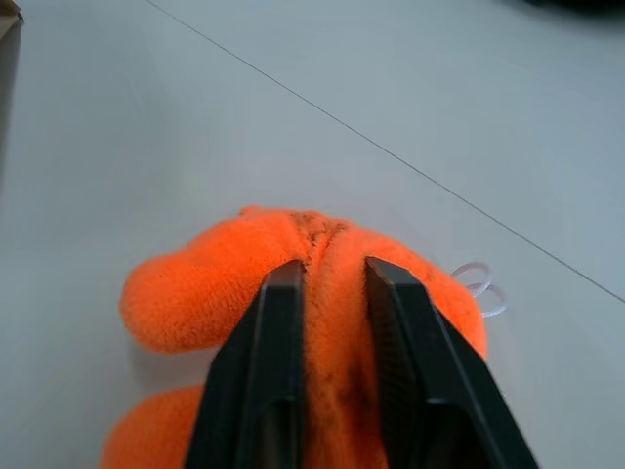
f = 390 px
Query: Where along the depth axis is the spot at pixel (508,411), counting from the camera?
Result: 6.0 cm
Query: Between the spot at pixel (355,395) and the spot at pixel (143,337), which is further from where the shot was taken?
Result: the spot at pixel (143,337)
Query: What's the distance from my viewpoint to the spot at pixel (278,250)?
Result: 10.2 cm
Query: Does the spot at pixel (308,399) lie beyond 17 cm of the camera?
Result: no
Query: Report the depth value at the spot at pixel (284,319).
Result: 6.7 cm
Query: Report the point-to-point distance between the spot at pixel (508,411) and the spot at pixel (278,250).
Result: 6.2 cm
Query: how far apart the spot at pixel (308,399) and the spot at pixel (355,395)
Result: 1.0 cm
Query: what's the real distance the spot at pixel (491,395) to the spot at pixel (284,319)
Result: 3.6 cm
